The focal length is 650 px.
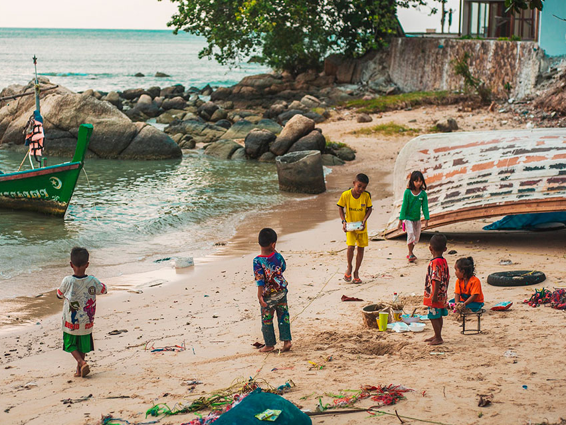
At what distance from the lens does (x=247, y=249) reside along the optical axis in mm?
12644

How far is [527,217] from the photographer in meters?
11.2

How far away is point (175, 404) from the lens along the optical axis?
525 cm

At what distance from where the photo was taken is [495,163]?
10.6 m

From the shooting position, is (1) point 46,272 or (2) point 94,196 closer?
(1) point 46,272

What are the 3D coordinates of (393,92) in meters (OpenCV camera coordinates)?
(5.67, -6.18, 33.68)

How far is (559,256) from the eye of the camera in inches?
373

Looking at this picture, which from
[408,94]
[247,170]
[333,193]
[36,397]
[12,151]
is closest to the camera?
[36,397]

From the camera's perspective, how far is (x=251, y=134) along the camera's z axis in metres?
23.4

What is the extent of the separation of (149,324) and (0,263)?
5.61m

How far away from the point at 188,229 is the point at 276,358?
8.98 metres

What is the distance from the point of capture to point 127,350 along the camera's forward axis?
713cm

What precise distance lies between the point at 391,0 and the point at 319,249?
84.3 feet

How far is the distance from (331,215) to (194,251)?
3.88m

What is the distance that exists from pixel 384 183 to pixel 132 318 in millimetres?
11293

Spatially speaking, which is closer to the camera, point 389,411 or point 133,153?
point 389,411

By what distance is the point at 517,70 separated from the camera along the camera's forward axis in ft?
86.9

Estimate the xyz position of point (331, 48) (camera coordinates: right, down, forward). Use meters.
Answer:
(2.75, -9.41, 37.37)

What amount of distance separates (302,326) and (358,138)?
58.1ft

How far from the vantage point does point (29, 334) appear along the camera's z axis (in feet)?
27.2

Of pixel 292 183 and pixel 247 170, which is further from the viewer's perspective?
pixel 247 170

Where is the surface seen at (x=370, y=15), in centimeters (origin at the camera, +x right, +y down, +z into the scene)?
(466, -1051, 3491)

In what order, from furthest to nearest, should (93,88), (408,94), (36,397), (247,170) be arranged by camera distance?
(93,88) → (408,94) → (247,170) → (36,397)
